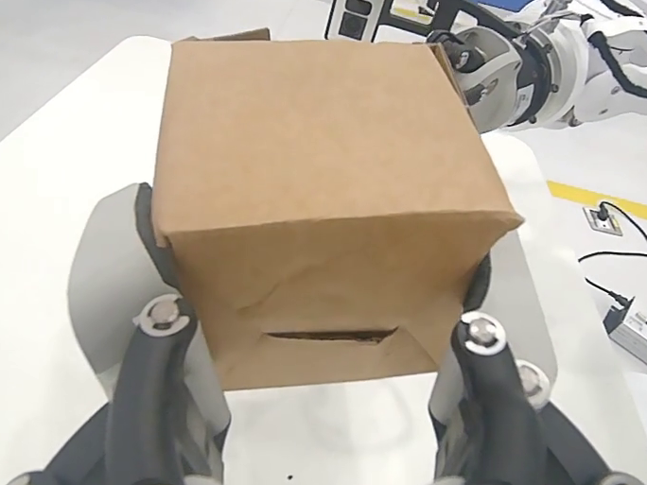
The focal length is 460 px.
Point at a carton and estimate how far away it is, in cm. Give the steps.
Position in the image: (319, 167)
Edges: (153, 215), (515, 210)
Size in the image = sqrt((515 - 153)**2 + (215 - 210)**2) = 362 px
Actual size ~ 7.8 cm
Depth = focal length * actual size / size in the image = 460 * 7.8 / 362 = 9.9 cm
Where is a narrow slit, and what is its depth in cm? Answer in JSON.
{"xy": [329, 337], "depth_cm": 12.4}
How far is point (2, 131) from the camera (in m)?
1.340
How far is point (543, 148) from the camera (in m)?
1.926
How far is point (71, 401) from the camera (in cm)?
27.2
